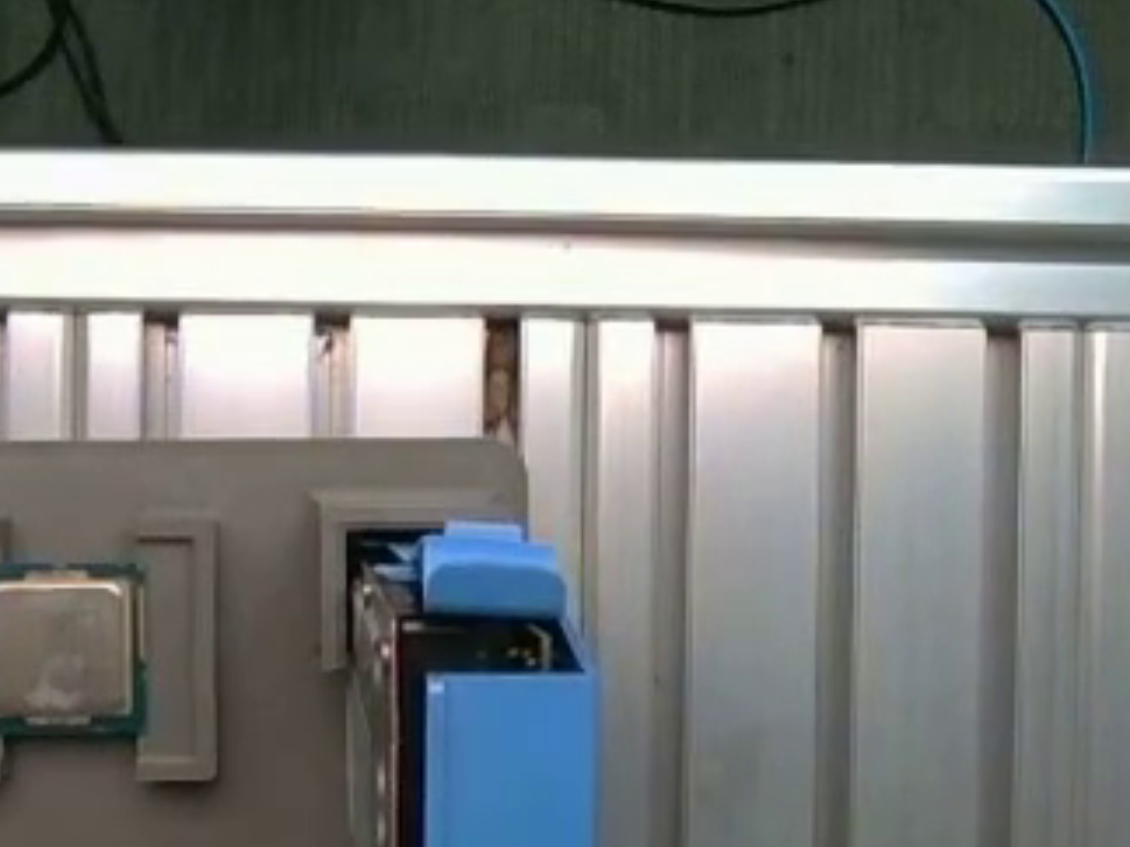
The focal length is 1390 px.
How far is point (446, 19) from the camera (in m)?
1.15
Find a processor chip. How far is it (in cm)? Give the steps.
Location: (64, 666)
Edges: (62, 568), (62, 733)
Size in pixels = 733 - 568 = 165 px
Actual size ≈ 3.6 cm
Distance = focal length · actual size / size in pixels = 1390 · 3.6 / 165 = 30.3 cm
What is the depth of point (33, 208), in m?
0.32
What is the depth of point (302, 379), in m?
0.32
